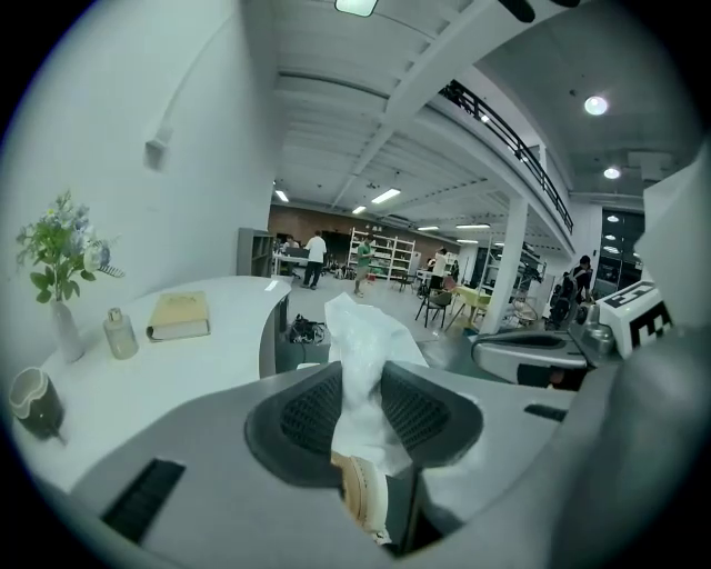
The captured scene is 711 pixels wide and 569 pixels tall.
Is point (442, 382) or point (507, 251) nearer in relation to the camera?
point (442, 382)

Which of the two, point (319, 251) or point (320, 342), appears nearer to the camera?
point (320, 342)

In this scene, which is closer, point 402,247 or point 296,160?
point 296,160

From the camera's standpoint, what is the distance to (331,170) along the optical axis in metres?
3.135

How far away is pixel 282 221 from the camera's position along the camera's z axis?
4.925 meters

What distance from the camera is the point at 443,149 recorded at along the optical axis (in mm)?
1583

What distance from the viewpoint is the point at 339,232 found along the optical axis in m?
5.237

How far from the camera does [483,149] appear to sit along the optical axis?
146.6 cm

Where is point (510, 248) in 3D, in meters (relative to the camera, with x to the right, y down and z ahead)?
(2.534, -0.534, 2.179)

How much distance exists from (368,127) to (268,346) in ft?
8.608

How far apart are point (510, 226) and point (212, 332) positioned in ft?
11.907

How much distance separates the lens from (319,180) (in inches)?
149.96

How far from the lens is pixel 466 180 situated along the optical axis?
2.515 m

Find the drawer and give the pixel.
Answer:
[363,499]

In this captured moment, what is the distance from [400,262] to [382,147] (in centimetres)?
348.2

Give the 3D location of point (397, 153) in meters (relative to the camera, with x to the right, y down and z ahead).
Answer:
(0.632, -2.034, 2.270)

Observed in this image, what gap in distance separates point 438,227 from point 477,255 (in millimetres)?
1457

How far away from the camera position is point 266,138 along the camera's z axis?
4.102ft
